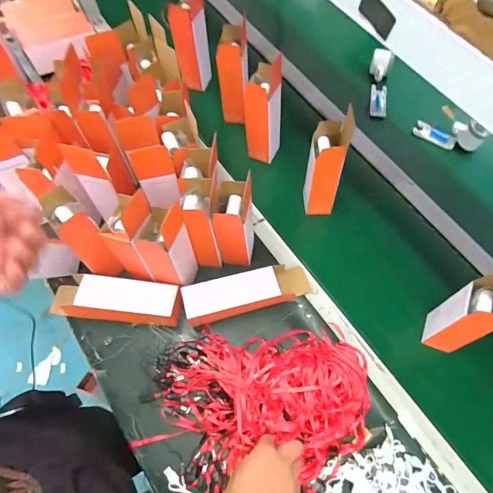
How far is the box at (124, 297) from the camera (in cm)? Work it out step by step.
Edge pixels: (55, 293), (181, 307)
Physical size ≈ 24.0 cm
Size in the image = √((181 − 55)² + (307 − 293)²) = 127 px
Focal length ≈ 370 px
Depth = focal length × physical size / size in the image = 370 × 24.0 / 127 = 69.9 cm
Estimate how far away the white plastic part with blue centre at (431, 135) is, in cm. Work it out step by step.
Edge pixels: (413, 127), (455, 146)
Physical size ≈ 11.4 cm
Size in the image = √((455 − 413)² + (146 − 127)²) = 46 px
Depth = focal length × physical size / size in the image = 370 × 11.4 / 46 = 91.7 cm
